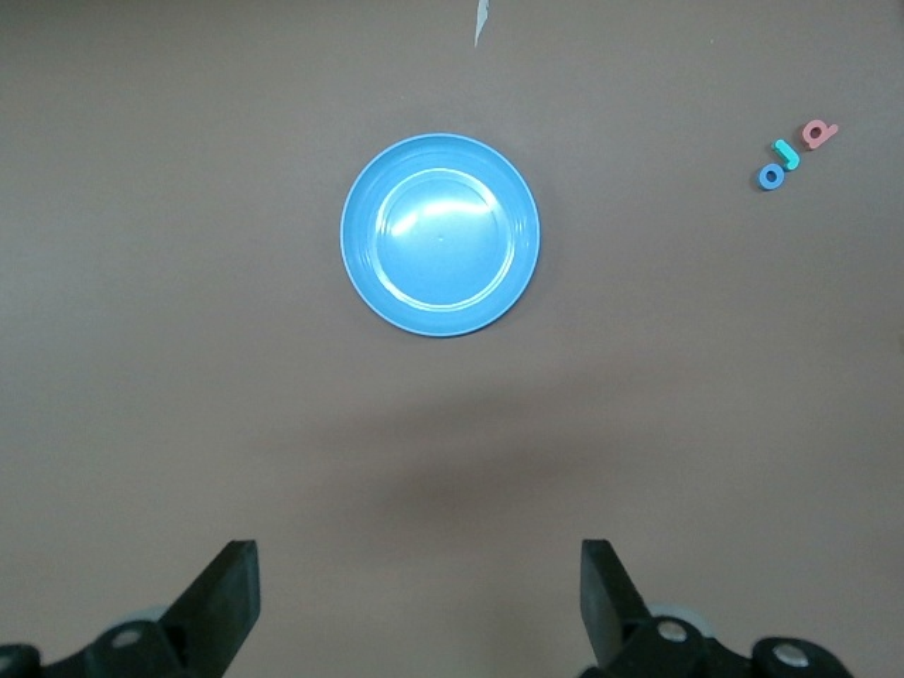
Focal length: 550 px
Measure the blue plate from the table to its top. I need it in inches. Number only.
0.7

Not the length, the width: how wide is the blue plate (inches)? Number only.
7.7

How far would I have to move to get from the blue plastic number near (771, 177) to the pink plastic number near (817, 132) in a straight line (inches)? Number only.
2.4

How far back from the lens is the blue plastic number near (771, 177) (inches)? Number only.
21.8

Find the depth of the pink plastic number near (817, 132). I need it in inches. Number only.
21.5

